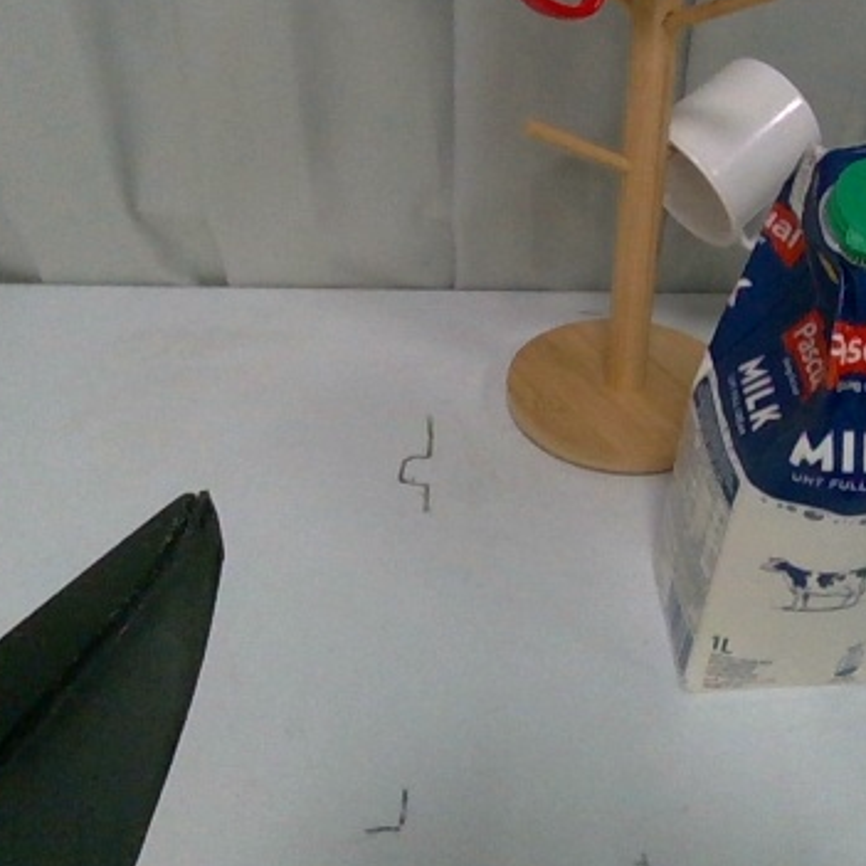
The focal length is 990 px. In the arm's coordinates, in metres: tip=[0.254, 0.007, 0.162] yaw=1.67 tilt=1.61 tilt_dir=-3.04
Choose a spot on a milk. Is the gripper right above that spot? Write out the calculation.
Milk: at (793, 433)
Where the gripper would land: below the image
Offset right in the image ≈ 0.080 m
Offset up in the image ≈ 0.169 m
Image right, in the arm's axes = (cos(yaw), sin(yaw)) = (cos(1.67), sin(1.67)) = (-0.099, 0.995)
Image up, in the arm's axes = (-sin(yaw), cos(yaw)) = (-0.995, -0.099)
Move = offset right * image right + offset up * image up = 0.080 * (-0.099, 0.995) + 0.169 * (-0.995, -0.099) = (-0.176, 0.063) m
New position = tip + move = (0.254, 0.007) + (-0.176, 0.063) = (0.078, 0.070) m
Distance to move = sqrt((-0.176)^2 + 0.063^2) = 0.187 m
Lined up (within 0.02 m)? 0.187 >= 0.02, so no
